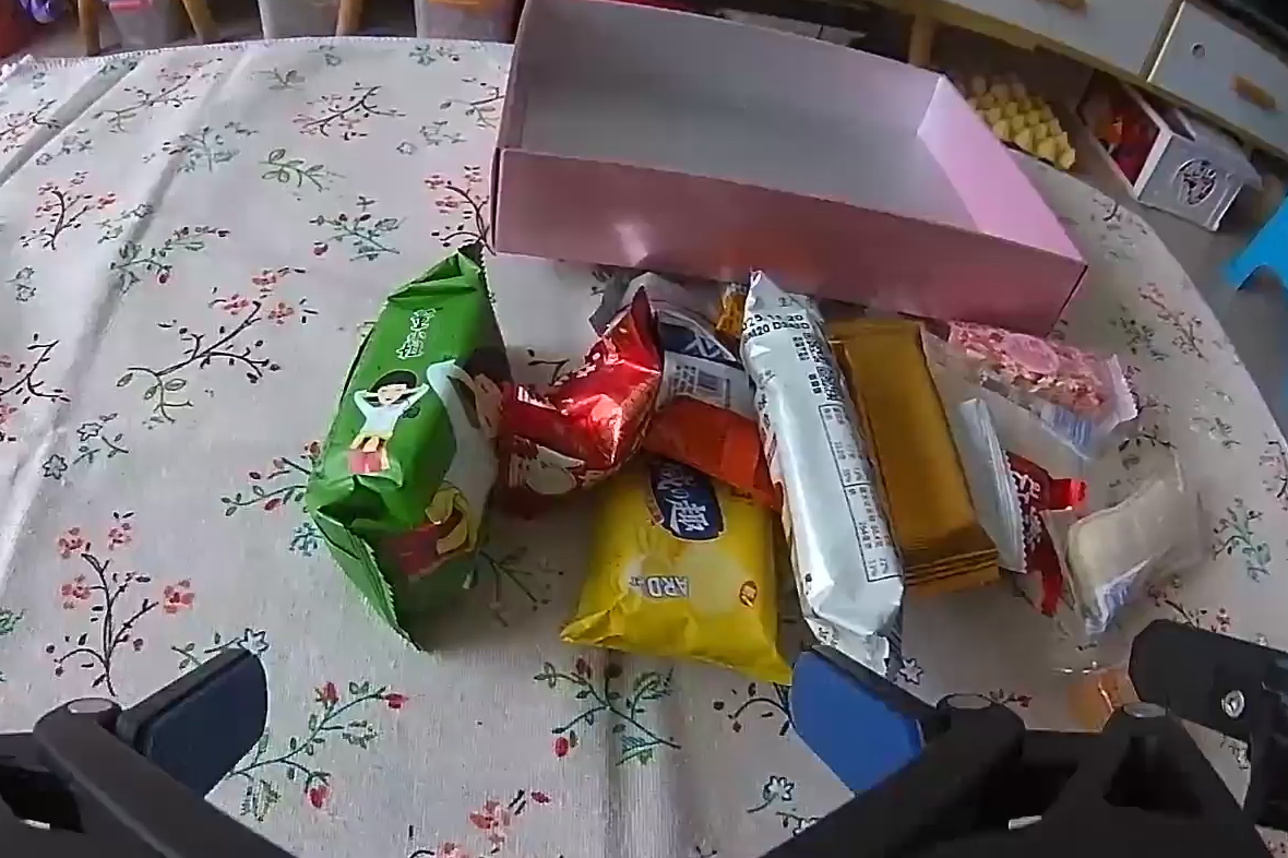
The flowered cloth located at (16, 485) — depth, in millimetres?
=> 243 mm
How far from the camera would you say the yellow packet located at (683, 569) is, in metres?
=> 0.216 m
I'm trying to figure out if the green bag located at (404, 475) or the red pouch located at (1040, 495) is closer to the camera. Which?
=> the green bag
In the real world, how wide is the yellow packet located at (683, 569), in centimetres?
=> 5.3 cm
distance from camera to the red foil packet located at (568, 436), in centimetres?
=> 22.0 cm
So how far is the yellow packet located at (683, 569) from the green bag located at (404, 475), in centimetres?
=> 7.9 cm
